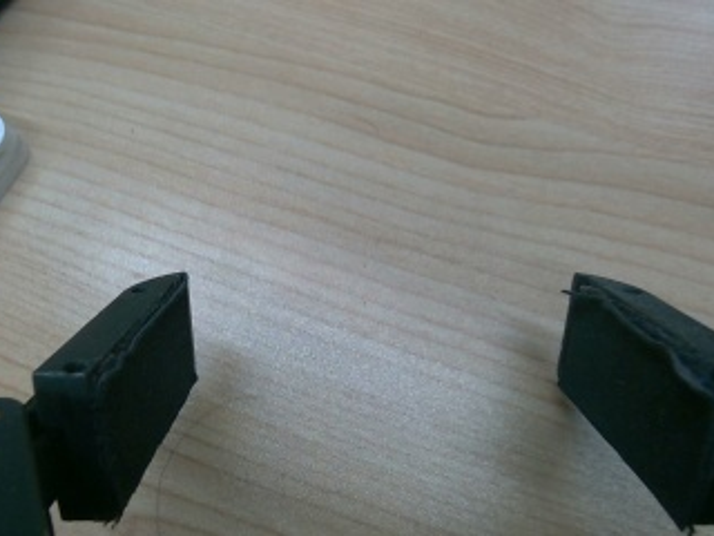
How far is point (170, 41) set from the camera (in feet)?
0.493

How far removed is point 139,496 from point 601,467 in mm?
95

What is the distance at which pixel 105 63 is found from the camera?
146 mm

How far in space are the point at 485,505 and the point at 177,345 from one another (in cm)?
6.8

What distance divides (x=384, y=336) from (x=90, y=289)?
7.3 centimetres

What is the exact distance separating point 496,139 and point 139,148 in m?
0.099

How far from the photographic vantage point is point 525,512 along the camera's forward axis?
98mm

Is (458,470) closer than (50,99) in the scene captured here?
Yes

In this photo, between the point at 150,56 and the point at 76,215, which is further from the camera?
the point at 150,56

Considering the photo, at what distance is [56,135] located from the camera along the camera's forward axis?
5.31 inches

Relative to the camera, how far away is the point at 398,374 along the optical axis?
0.108m

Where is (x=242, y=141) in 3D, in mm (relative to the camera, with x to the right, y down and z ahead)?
(-32, -35, 134)

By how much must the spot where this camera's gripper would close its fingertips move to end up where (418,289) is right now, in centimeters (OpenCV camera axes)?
(1.1, -0.1, 0.4)

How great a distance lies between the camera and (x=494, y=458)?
0.333 feet

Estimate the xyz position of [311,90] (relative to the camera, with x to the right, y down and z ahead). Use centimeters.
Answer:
(-1.4, -5.2, 14.2)

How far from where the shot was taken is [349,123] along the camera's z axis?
13.7cm

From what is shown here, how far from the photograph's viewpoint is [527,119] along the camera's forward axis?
13.8cm

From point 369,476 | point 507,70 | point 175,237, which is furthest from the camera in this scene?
point 507,70

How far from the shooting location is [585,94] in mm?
142

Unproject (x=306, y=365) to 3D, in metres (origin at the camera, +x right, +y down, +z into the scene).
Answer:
(-0.011, 0.022, 0.109)

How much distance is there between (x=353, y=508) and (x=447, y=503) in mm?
19

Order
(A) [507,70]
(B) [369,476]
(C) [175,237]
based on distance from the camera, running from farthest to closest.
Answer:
(A) [507,70], (C) [175,237], (B) [369,476]

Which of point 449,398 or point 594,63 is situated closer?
point 449,398

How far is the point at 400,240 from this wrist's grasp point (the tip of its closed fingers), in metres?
0.018

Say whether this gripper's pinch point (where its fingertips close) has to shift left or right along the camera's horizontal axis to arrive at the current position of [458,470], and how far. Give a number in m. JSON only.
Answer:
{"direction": "right", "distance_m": 0.017}

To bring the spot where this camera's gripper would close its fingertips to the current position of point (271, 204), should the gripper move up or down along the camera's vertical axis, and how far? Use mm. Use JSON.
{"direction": "up", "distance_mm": 23}

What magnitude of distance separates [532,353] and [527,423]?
1.5 cm
